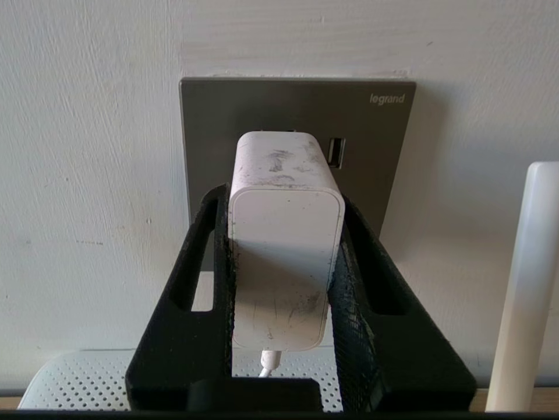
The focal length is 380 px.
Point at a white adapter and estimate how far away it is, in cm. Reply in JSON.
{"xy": [286, 206], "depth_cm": 9.3}
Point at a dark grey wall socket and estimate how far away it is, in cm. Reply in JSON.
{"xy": [350, 112], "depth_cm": 14.9}
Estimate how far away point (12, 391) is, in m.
0.248
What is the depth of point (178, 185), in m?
0.180
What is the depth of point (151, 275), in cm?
20.7
